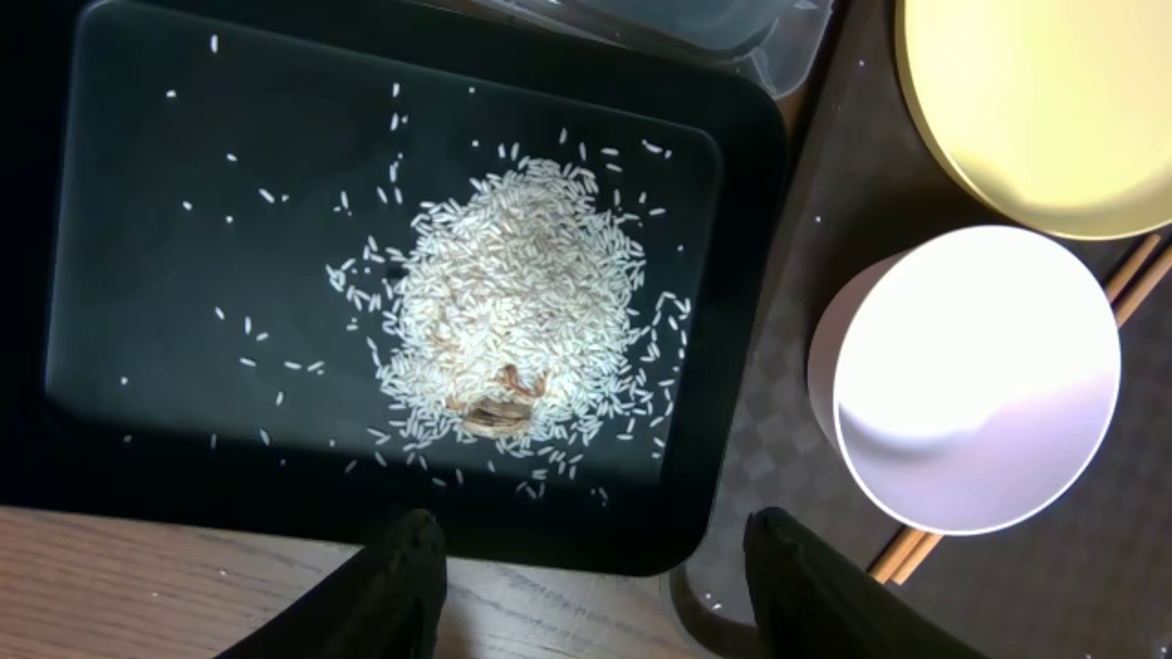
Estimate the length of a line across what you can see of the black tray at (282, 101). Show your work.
True span: about 26.9 cm
Opposite edges: (25, 233), (753, 316)
Apparent span = sqrt((753 - 25)^2 + (316 - 233)^2) = 733 px
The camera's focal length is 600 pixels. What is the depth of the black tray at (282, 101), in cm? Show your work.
Depth = focal length * true span / apparent span = 600 * 26.9 / 733 = 22.0 cm
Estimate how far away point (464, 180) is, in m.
0.234
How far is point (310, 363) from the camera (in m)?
0.236
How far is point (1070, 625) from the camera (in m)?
0.297
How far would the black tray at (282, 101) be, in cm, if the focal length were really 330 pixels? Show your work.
Depth = focal length * true span / apparent span = 330 * 26.9 / 733 = 12.1 cm
